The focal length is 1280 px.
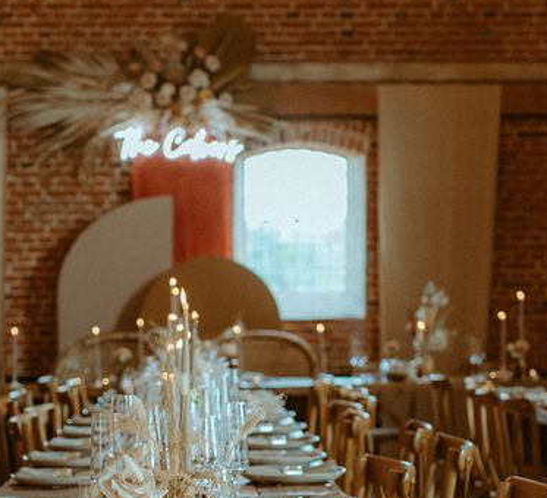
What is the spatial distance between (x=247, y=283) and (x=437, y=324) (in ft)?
5.17

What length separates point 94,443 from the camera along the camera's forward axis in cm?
321

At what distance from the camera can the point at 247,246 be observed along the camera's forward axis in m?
10.7

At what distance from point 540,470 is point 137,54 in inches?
211

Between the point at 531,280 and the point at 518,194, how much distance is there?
2.35 ft

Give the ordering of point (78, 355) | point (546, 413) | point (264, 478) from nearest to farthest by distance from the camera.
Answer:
point (264, 478), point (546, 413), point (78, 355)

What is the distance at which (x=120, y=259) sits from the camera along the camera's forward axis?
10322 mm

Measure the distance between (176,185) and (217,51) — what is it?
1.11 m

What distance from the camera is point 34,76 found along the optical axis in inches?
409

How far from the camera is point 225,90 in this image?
1038 centimetres

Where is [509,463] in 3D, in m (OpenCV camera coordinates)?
(1.15, 1.05, 6.30)

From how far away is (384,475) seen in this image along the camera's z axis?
360 centimetres

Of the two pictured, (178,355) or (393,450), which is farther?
(393,450)

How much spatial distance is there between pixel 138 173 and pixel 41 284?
3.98ft

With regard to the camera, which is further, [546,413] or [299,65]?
[299,65]

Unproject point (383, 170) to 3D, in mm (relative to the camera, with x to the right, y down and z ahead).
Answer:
(889, -633, 10616)

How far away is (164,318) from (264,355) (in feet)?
2.79

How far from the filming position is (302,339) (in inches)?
414

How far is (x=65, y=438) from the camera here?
536cm

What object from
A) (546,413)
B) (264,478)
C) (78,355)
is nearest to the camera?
(264,478)

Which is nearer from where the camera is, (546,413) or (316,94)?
(546,413)

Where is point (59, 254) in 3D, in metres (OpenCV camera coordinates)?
(-1.76, 0.04, 10.47)

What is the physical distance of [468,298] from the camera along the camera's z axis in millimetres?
10558
